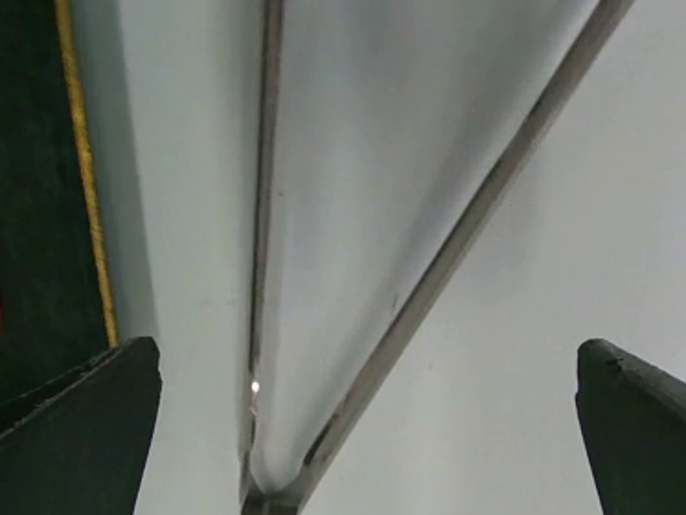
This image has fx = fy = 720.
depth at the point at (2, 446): 3.6 inches
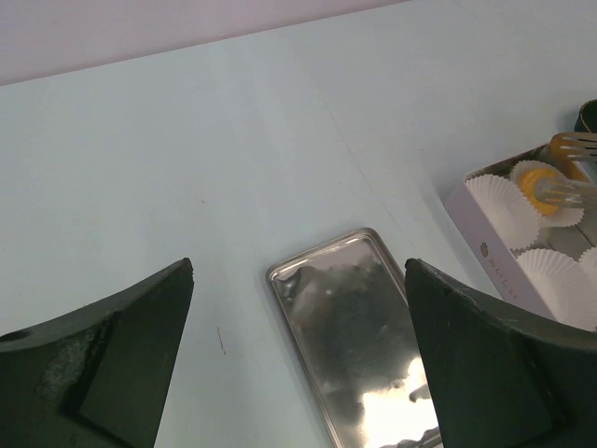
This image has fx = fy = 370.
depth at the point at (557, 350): 2.4 inches
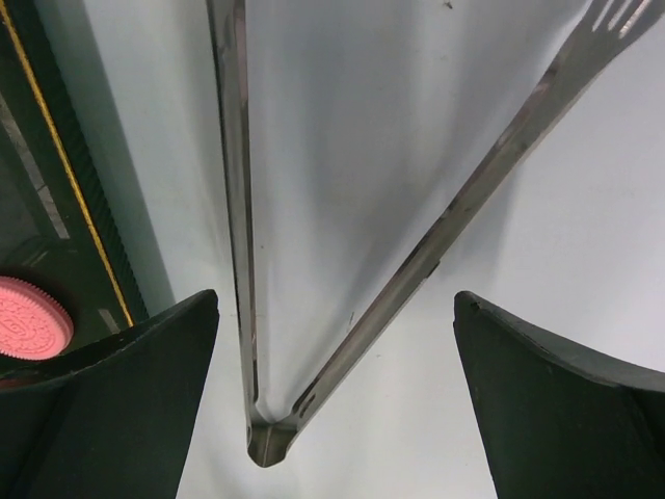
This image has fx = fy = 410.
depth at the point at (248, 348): 7.5 inches
